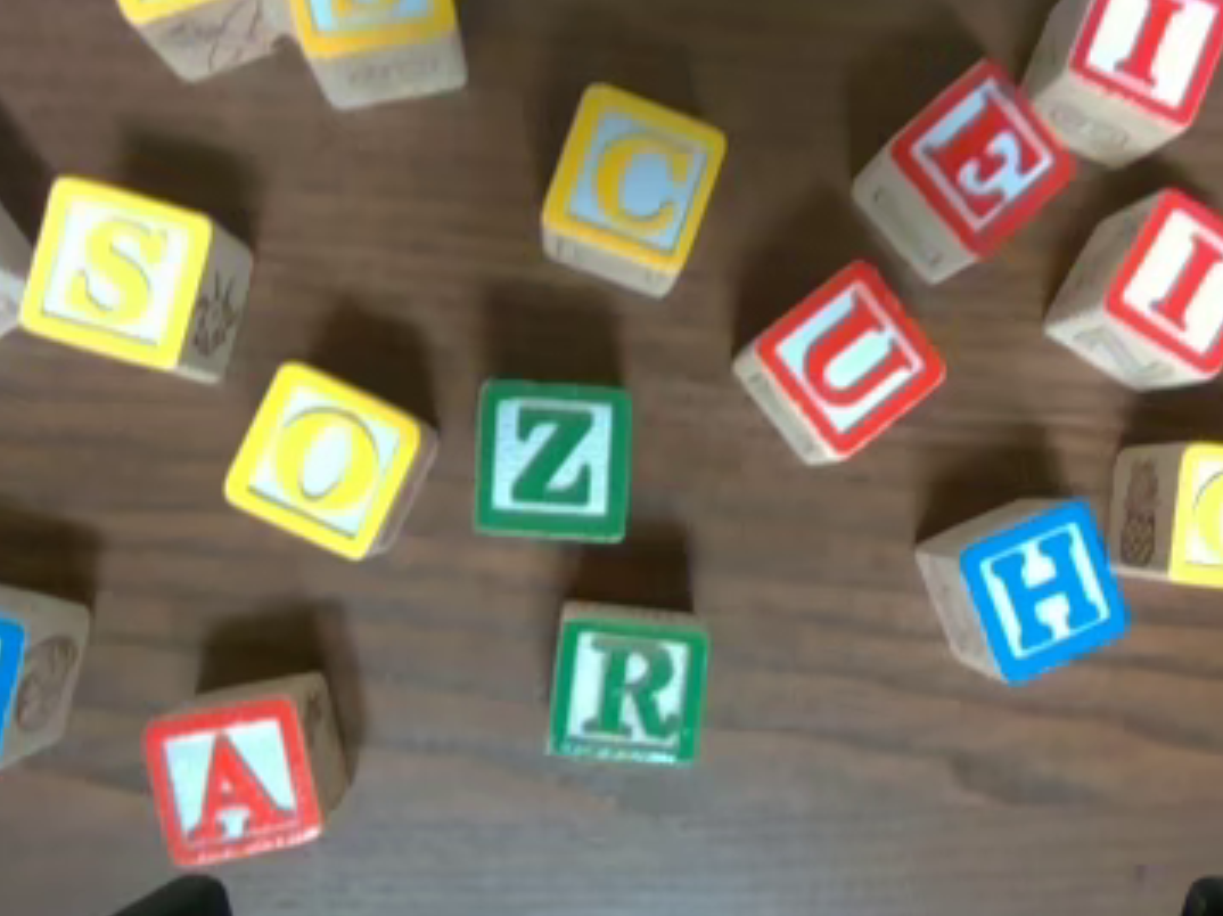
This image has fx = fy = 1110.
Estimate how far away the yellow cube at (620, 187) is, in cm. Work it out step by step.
True span ≈ 2.9 cm
Edges: (561, 166), (702, 217)
Span in the image = √((702 - 561)² + (217 - 166)²) = 150 px
Distance from the camera = focal length × true span / span in the image = 1110 × 2.9 / 150 = 21.5 cm
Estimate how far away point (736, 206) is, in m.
0.250
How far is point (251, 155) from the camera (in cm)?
23.7
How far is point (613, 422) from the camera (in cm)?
21.9
